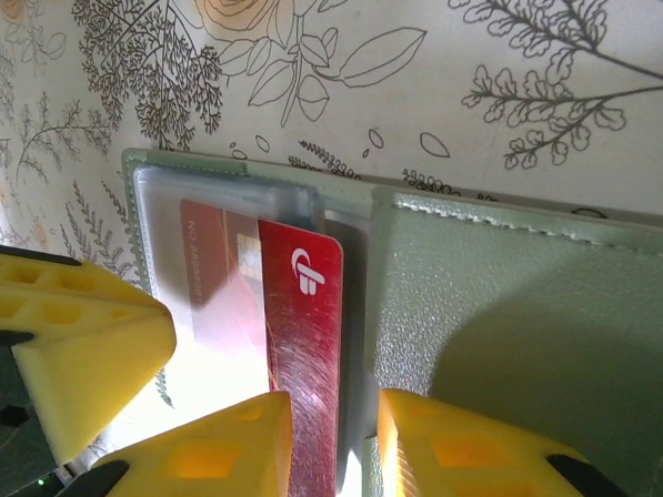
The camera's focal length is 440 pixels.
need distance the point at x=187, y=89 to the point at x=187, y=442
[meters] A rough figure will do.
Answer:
0.10 meters
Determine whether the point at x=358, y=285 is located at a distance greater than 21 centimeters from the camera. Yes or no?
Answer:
no
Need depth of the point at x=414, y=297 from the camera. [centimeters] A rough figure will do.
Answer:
9 centimeters
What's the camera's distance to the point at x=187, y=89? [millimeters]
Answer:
125 millimeters
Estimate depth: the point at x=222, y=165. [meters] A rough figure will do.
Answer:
0.12 meters
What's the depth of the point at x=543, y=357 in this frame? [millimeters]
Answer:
76 millimeters
